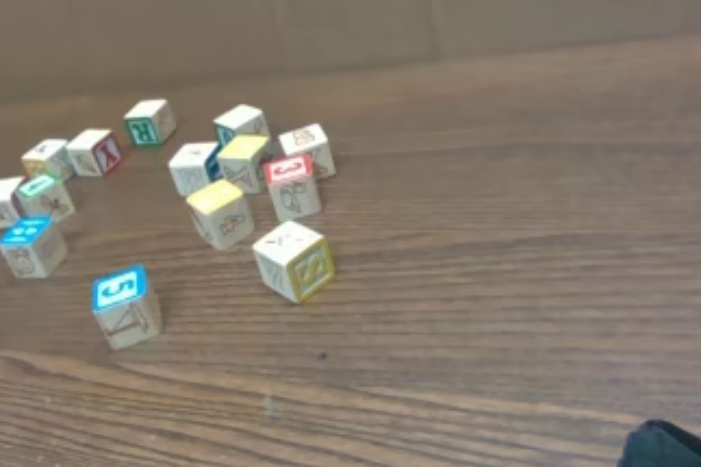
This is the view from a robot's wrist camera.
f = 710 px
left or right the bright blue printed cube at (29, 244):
Left.
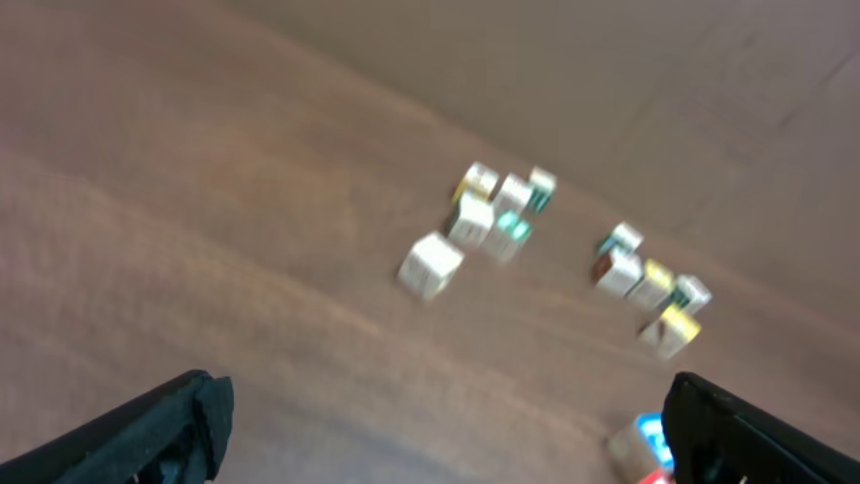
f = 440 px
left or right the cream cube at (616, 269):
Right.
